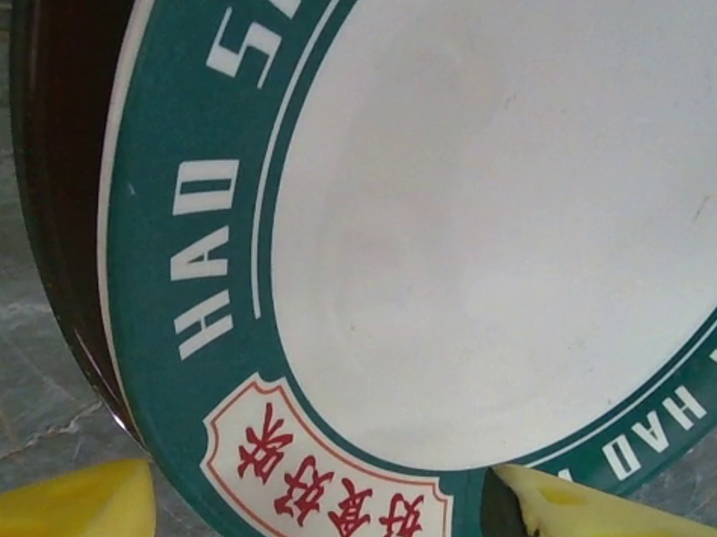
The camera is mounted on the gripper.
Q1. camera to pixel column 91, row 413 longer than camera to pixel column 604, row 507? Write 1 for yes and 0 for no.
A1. 1

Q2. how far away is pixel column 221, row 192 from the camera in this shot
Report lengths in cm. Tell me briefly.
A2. About 8 centimeters from the camera.

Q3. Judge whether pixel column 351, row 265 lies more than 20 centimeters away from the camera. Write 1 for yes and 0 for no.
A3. 0

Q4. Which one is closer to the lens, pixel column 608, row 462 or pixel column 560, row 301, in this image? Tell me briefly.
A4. Pixel column 560, row 301 is closer to the camera.

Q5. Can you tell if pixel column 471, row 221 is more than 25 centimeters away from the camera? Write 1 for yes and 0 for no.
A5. 0

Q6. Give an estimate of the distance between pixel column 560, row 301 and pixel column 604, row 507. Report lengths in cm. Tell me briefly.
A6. Approximately 7 centimeters.

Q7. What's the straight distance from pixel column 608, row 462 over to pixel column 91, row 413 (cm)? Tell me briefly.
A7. The distance is about 13 centimeters.

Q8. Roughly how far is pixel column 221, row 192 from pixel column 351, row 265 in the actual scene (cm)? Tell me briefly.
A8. Close to 4 centimeters.

